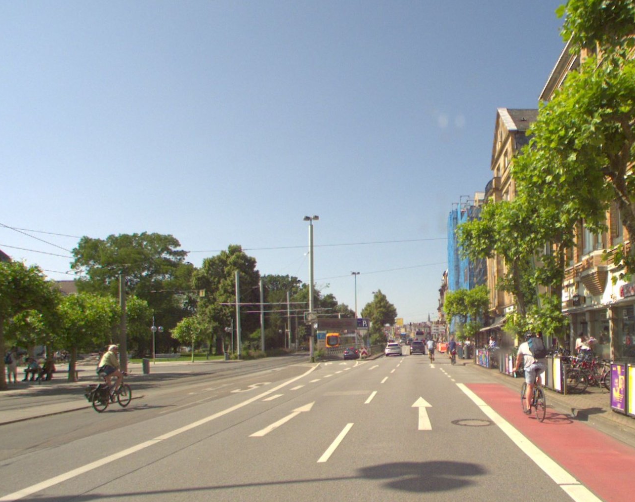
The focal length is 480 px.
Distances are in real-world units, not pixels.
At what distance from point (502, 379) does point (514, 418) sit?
358 inches

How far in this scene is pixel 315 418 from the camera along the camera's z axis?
1012 cm

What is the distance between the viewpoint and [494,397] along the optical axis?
12490mm

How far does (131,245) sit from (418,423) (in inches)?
3179

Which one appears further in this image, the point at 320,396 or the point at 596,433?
the point at 320,396

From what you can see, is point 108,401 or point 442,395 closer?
point 442,395

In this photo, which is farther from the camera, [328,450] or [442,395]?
[442,395]

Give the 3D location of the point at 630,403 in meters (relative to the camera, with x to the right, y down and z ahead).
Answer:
(5.56, 2.60, 7.38)

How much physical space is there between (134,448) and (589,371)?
10.5 m

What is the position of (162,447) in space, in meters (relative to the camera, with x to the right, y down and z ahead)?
(-2.51, 3.24, 8.15)

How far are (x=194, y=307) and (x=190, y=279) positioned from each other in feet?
36.2

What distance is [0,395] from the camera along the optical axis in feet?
72.5

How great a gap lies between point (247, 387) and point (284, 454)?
1357 cm

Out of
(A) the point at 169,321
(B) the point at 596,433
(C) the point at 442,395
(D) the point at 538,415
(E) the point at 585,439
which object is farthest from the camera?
(A) the point at 169,321

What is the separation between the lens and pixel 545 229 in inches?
601

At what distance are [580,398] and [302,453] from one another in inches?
304

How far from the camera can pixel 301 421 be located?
9.84 meters

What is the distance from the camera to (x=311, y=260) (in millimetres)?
43590

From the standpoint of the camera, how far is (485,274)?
48.1 meters

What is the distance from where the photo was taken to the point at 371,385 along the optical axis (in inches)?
682

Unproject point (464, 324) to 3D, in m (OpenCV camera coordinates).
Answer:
(15.15, 7.24, 46.80)

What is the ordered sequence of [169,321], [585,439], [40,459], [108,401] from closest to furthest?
[585,439]
[40,459]
[108,401]
[169,321]

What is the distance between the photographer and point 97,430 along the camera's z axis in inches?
425
